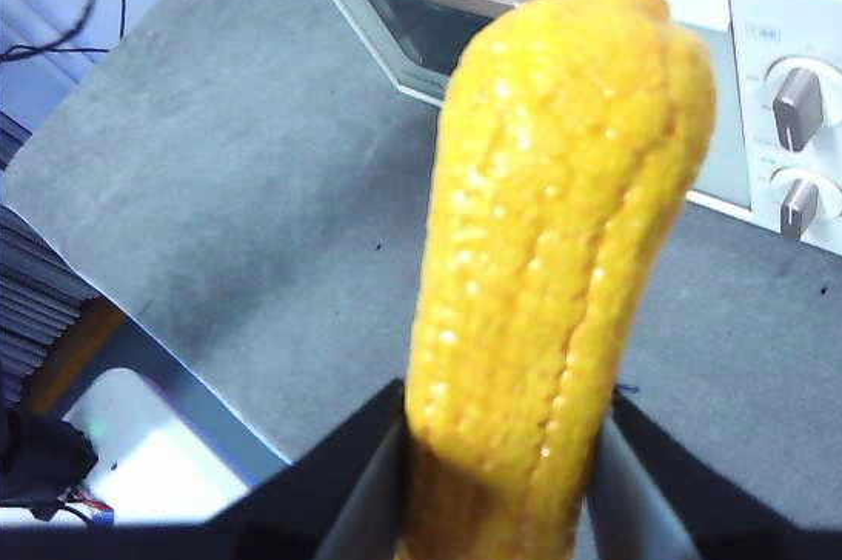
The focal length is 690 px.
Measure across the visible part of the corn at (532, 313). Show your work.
Actual size ≈ 3.1 cm
Endpoints: (421, 287), (627, 336)
Size in the image = √((627 - 421)² + (336 - 287)²) = 212 px
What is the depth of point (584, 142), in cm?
8.7
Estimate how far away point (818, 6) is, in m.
0.245
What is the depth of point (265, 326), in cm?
52.8
